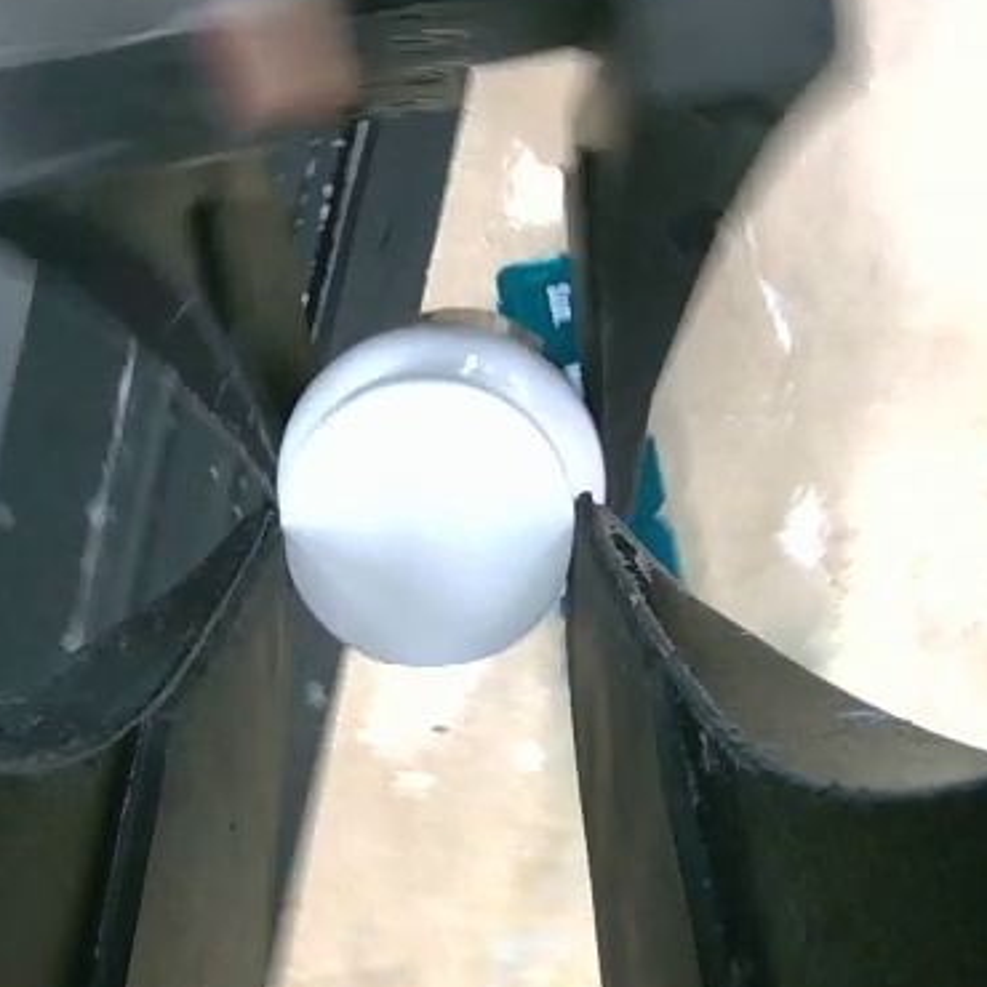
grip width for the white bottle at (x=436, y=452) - 4.6 cm
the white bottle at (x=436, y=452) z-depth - 13.5 cm
